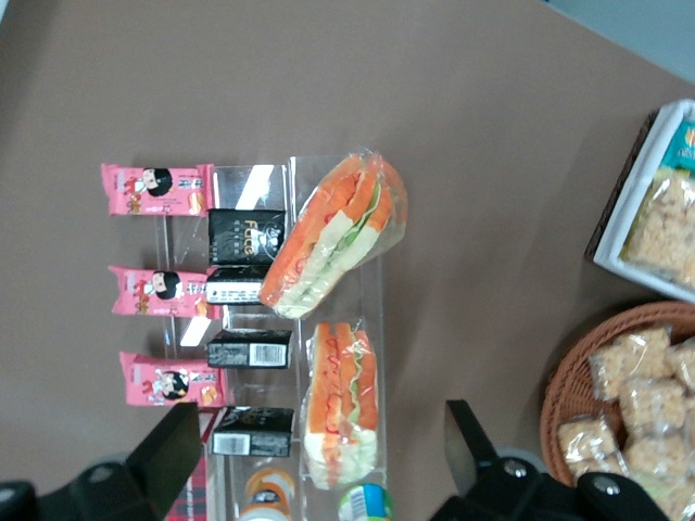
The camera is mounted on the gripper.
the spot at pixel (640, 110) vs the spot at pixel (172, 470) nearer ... The spot at pixel (172, 470).
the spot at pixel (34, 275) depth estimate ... 498mm.
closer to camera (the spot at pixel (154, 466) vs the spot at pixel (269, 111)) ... The spot at pixel (154, 466).
